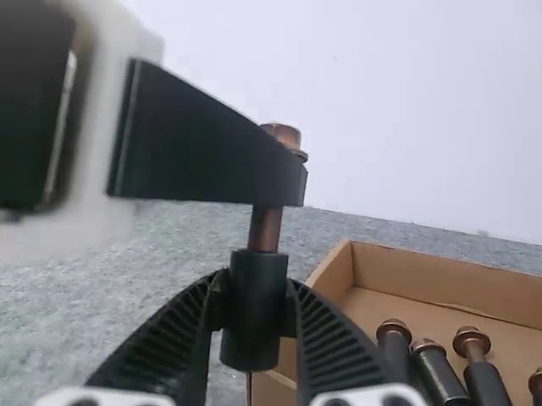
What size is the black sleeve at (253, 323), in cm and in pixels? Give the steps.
True size ≈ 3.5 cm
Opposite edges: (249, 371), (261, 252)
Size in the image = √((261 − 249)² + (371 − 252)²) = 120 px
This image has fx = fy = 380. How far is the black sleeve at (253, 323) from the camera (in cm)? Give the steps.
Distance from the camera = focal length × true size / size in the image = 380 × 3.5 / 120 = 11.1 cm
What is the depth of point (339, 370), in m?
0.083
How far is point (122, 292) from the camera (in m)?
0.304
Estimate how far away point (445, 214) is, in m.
0.401
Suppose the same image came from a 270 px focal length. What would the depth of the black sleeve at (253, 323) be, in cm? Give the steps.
Distance from the camera = focal length × true size / size in the image = 270 × 3.5 / 120 = 7.9 cm
